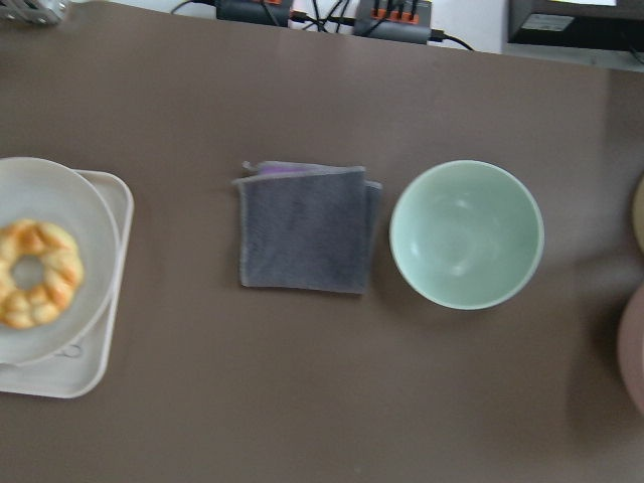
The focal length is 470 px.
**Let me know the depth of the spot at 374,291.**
approximately 0.461 m

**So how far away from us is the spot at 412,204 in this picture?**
approximately 0.446 m

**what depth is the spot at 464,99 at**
approximately 0.487 m

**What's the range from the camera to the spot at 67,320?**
approximately 0.440 m

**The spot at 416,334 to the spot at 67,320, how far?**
approximately 0.333 m

